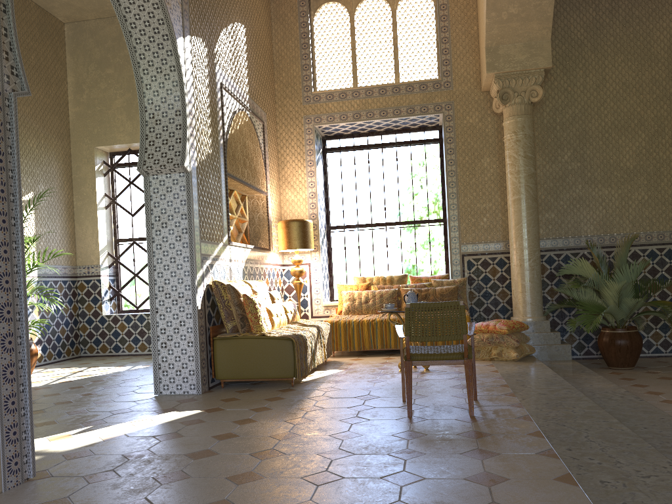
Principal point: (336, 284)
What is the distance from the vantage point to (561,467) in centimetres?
432

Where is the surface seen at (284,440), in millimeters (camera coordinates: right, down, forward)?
(-485, 1466, 5474)

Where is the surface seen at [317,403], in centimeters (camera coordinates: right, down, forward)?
(-23, 145, 708)

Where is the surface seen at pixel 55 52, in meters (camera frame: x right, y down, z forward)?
(-6.50, -5.39, 13.47)

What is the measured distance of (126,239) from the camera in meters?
14.3

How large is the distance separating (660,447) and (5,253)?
5844 mm

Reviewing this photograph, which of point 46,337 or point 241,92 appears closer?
point 241,92

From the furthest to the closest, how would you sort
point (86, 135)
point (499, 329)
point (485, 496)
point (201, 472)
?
point (86, 135), point (499, 329), point (201, 472), point (485, 496)

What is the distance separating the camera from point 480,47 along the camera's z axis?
11998 mm

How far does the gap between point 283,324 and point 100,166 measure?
24.0 ft

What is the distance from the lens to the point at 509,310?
40.1ft

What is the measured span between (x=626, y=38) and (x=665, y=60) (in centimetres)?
89

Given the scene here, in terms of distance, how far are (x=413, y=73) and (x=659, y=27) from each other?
195 inches

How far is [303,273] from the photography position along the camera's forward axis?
12104mm

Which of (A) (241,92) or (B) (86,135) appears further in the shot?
(B) (86,135)

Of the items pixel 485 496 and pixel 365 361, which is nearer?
pixel 485 496

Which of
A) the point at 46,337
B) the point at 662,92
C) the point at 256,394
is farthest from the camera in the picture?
the point at 46,337

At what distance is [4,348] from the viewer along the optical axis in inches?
176

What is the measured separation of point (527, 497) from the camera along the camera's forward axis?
12.4 ft

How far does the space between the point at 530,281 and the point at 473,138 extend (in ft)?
10.9

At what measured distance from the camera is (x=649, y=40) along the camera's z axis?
11738mm

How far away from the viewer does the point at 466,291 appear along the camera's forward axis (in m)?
12.4

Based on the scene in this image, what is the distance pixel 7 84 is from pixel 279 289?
825 cm
